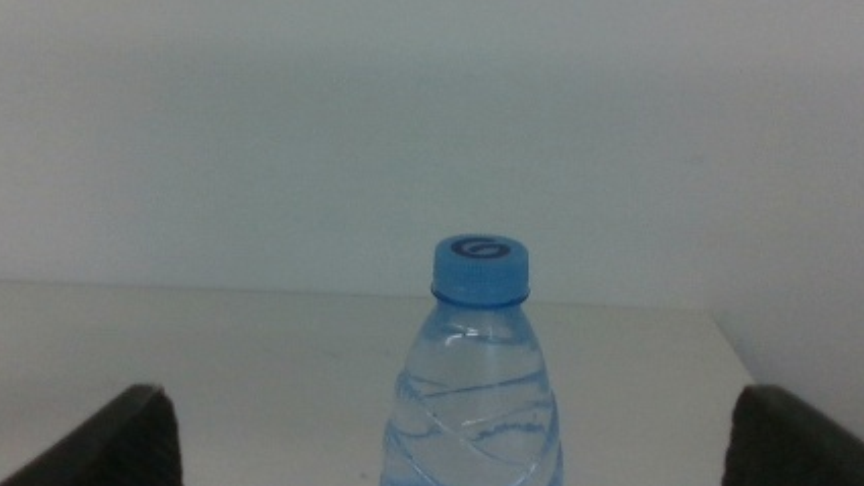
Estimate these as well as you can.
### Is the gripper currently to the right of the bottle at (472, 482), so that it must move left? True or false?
false

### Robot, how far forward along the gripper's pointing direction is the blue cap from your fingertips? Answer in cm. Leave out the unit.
17.3

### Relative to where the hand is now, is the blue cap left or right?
right

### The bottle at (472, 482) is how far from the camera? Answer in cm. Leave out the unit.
29.8

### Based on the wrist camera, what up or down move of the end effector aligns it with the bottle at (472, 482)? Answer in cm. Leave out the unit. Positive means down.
+11.6

